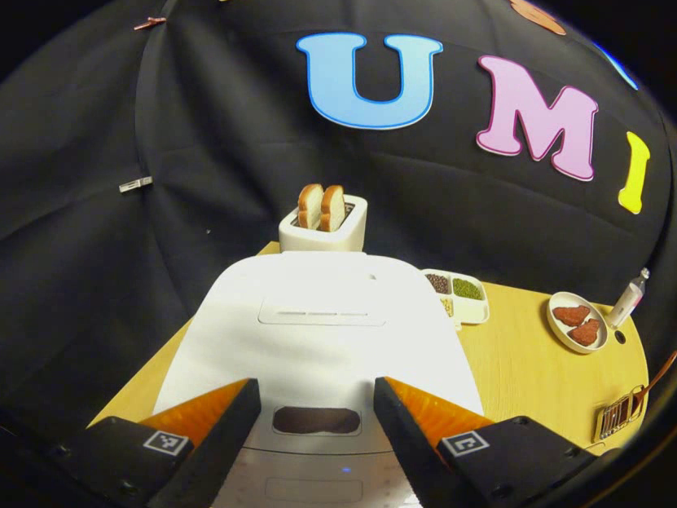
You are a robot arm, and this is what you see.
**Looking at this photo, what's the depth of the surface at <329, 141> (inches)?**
It's roughly 21 inches from the lens.

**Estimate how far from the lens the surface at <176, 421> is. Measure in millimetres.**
Close to 76 millimetres.

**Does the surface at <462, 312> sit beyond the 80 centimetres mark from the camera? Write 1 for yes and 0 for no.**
0

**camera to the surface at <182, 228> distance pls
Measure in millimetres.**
Looks like 712 millimetres.

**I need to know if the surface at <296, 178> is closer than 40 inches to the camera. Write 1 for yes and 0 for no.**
1

